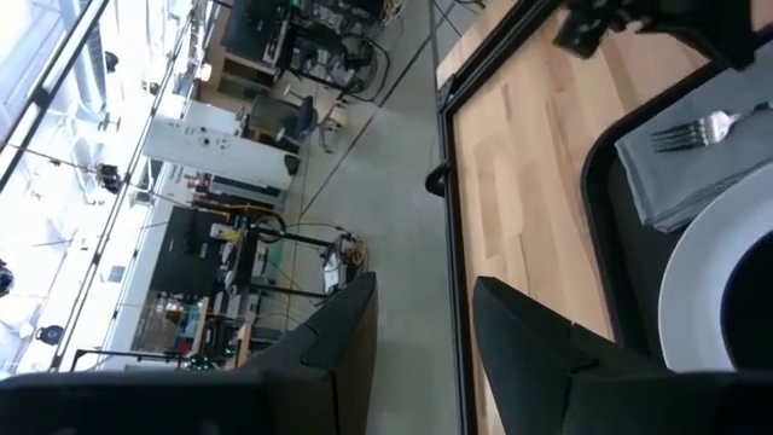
The hand-frame displacement from the fingertips to the fork at (704,132) is 28.1 cm to the right, 1.0 cm up and 27.1 cm forward.
To grasp the white plate at (733,222), the jaws have to slide right.
The gripper's remaining advance to be level with the white plate at (733,222) is 20.9 cm.
